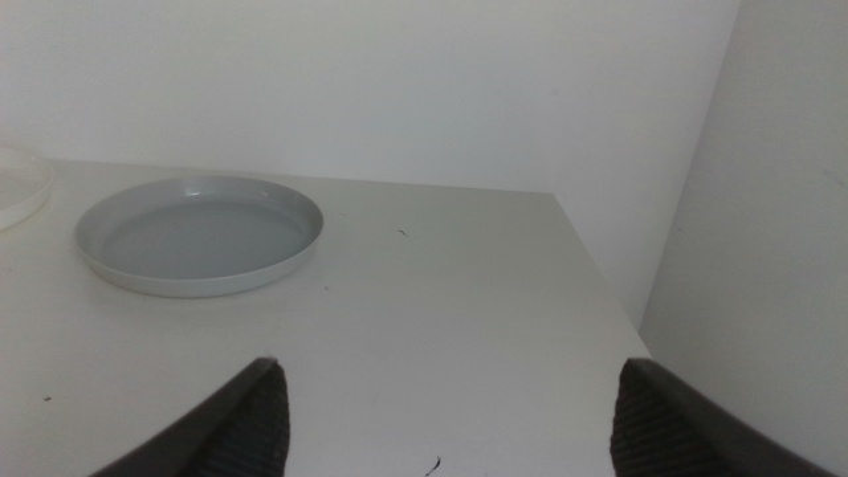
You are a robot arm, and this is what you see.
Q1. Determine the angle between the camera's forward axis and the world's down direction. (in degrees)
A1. About 63 degrees.

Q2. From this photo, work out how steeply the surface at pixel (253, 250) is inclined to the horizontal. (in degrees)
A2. About 1 degree.

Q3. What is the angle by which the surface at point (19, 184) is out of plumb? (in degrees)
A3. About 86 degrees.

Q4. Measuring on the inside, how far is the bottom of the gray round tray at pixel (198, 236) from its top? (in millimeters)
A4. About 17 mm.

